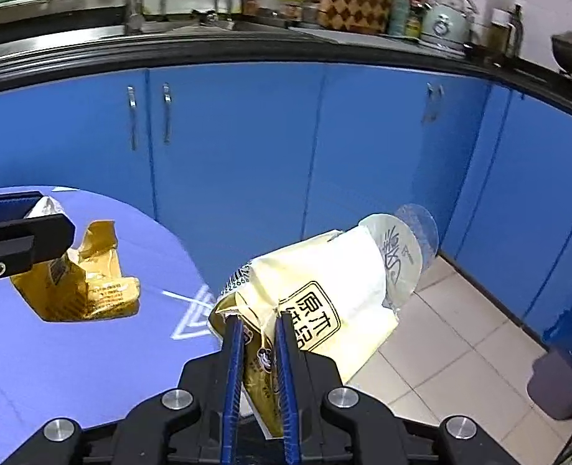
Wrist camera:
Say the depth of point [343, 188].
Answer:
It's 96 cm away.
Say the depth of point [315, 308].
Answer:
It's 13 cm away.
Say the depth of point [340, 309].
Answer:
It's 13 cm away.
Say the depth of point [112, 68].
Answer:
It's 53 cm away.
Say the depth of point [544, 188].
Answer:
It's 100 cm away.
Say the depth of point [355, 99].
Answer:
It's 82 cm away.
